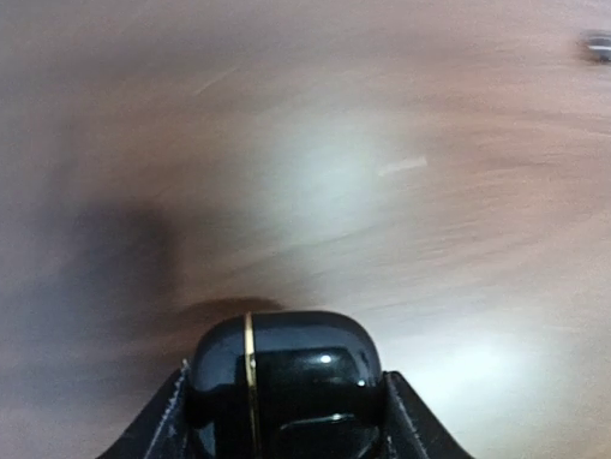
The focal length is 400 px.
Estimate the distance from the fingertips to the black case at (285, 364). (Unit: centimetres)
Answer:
2.5
